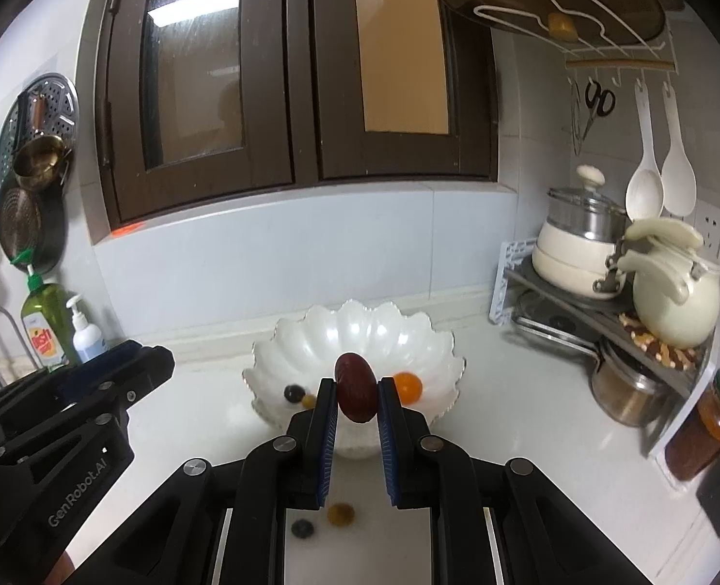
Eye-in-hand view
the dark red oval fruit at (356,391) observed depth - 11.3 cm
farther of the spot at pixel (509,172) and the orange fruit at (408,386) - the spot at pixel (509,172)
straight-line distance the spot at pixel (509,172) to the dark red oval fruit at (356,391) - 56.3 cm
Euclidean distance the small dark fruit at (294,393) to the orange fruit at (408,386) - 14.9 cm
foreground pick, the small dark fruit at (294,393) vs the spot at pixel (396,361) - the small dark fruit at (294,393)
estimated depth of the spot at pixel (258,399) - 32.2 cm
